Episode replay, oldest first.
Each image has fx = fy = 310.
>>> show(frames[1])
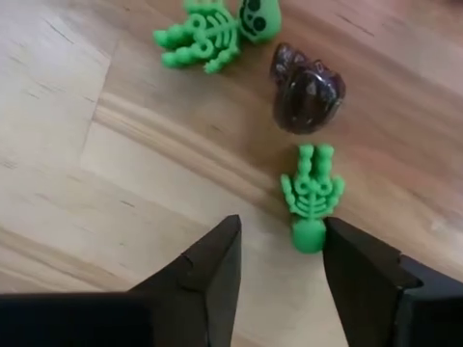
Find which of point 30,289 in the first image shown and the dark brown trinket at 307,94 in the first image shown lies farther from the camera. Point 30,289 in the first image shown, it's more distant.
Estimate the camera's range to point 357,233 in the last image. I'd estimate 0.084 metres.
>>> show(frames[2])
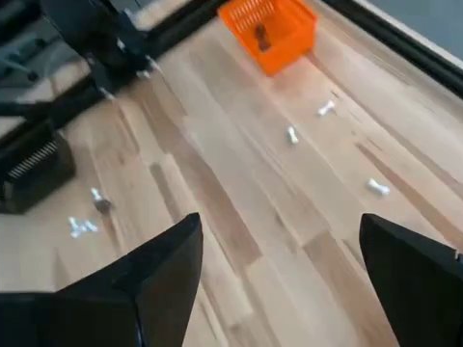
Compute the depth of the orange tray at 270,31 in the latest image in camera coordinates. I'd estimate 0.545 metres.
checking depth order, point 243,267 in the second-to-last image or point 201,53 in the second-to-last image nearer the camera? Looks like point 201,53 in the second-to-last image.
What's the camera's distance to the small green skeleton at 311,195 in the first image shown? Estimated at 0.091 metres.
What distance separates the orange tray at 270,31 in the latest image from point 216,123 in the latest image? I get 0.198 metres.
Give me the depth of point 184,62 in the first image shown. Roughly 0.083 metres from the viewpoint.
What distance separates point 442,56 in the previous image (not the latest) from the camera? 0.083 metres from the camera.
